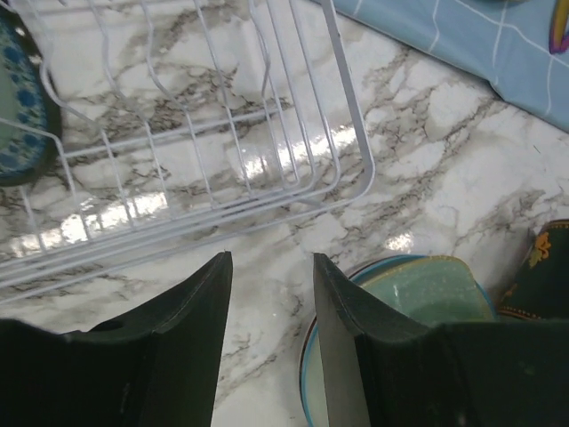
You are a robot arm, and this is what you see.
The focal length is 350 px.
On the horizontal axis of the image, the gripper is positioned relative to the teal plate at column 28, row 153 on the right.
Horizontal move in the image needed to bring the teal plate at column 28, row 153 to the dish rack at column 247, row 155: right.
